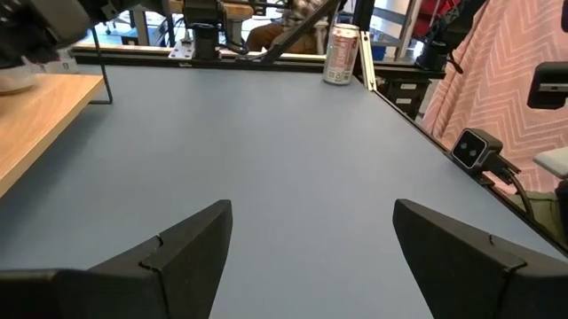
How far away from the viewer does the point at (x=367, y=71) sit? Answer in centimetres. about 67.7 cm
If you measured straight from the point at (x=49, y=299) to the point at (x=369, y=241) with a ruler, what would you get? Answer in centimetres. about 27.7 cm
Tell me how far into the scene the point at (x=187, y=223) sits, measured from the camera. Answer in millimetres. about 82 mm
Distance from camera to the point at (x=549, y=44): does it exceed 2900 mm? no
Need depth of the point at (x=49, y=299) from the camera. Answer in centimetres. about 3.5 cm
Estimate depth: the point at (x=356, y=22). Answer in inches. about 27.1 in
